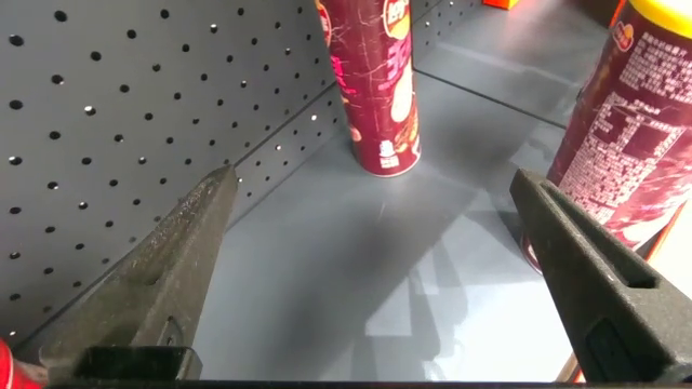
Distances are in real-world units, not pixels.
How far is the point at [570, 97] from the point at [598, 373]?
around 14.3 in
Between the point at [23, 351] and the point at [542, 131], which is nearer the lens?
the point at [23, 351]
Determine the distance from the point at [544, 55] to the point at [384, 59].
around 10.3 in
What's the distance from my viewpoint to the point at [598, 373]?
around 3.2 in
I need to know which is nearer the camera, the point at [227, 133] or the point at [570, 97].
the point at [227, 133]
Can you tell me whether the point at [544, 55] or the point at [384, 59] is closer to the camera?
the point at [384, 59]
